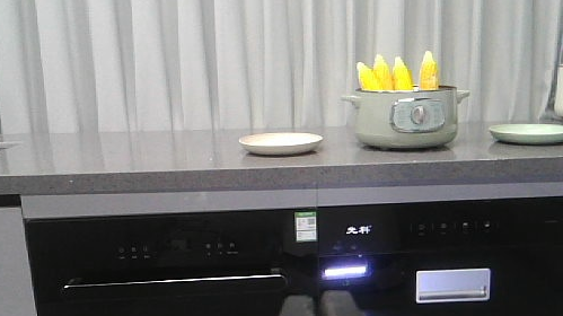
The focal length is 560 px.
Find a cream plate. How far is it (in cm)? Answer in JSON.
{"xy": [297, 146], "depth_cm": 120.7}
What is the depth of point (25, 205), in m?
1.089
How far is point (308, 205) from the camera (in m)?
1.139
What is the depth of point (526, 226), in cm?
118.4
